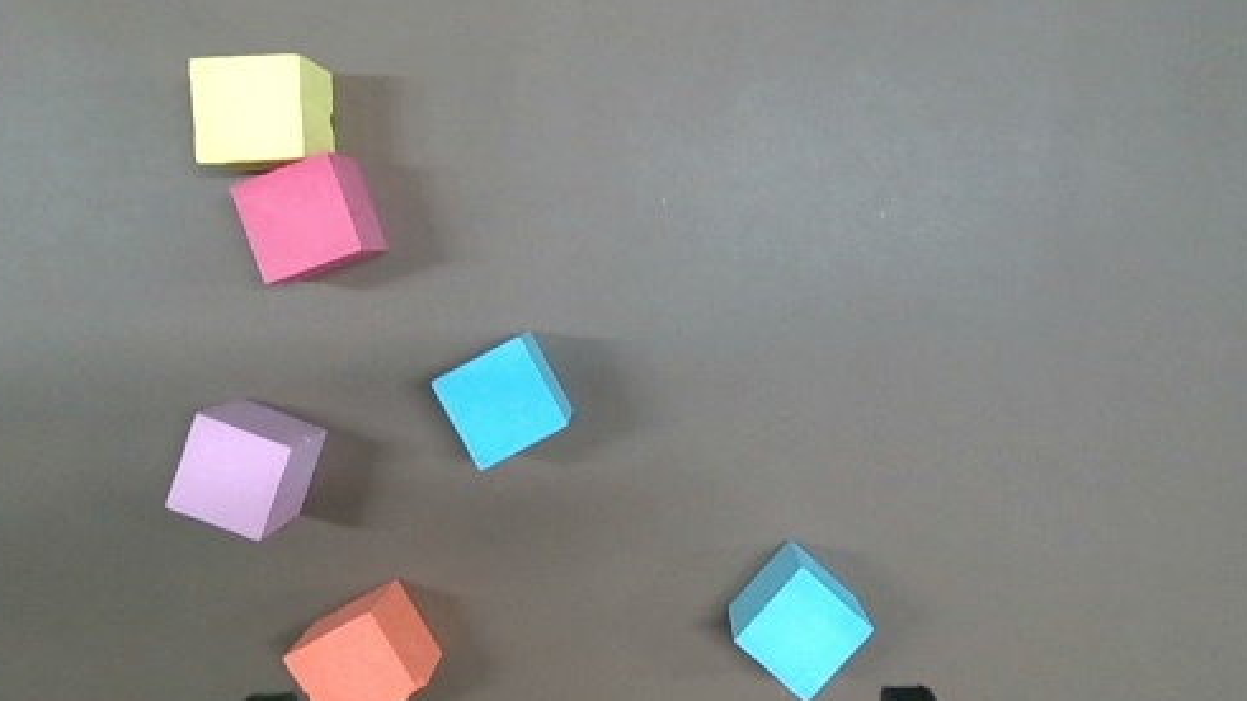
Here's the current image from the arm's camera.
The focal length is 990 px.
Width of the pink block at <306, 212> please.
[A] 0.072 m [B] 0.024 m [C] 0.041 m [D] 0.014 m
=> A
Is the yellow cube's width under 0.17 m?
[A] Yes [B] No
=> A
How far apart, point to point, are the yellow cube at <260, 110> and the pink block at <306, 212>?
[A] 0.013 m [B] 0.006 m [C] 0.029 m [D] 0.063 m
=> D
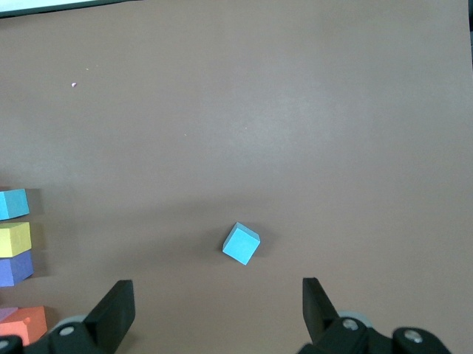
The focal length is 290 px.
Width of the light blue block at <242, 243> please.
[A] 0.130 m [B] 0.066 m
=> B
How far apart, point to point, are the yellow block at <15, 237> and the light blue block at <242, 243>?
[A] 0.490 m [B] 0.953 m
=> A
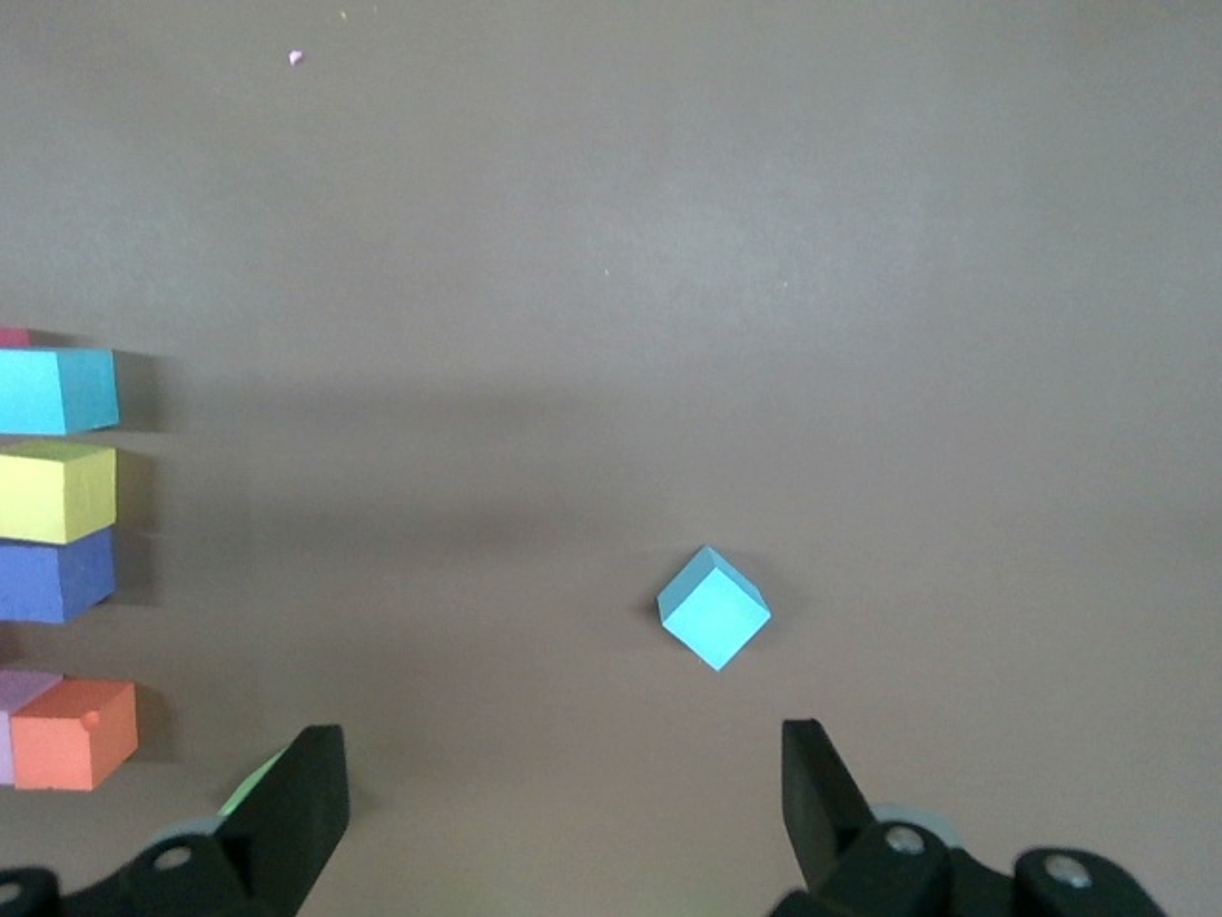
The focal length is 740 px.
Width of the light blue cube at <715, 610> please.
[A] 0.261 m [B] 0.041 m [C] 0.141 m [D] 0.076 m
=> D
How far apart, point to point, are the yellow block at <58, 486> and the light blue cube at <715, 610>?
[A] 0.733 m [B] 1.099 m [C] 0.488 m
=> C
